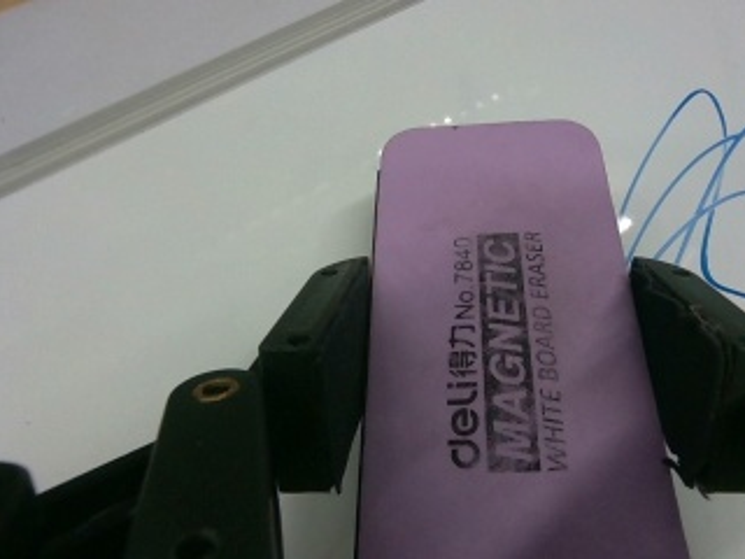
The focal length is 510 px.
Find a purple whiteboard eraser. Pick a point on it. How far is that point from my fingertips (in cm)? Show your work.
Where the fingertips would meet: at (497, 308), depth ≈ 11.2 cm
Purple whiteboard eraser: at (515, 471), depth ≈ 7.4 cm
Ahead = object depth - fingertip depth = 7.4 - 11.2 = -3.8 cm
Right of the fingertips ≈ -0.1 cm
Down from the fingertips ≈ 2.2 cm
Distance = √(ahead² + right² + down²) = √((-3.8)² + (-0.1)² + 2.2²) = 4.4 cm
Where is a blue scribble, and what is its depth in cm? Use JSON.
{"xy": [713, 201], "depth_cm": 13.8}
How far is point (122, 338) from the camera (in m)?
0.128
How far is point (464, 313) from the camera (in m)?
0.085
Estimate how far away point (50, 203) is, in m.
0.150
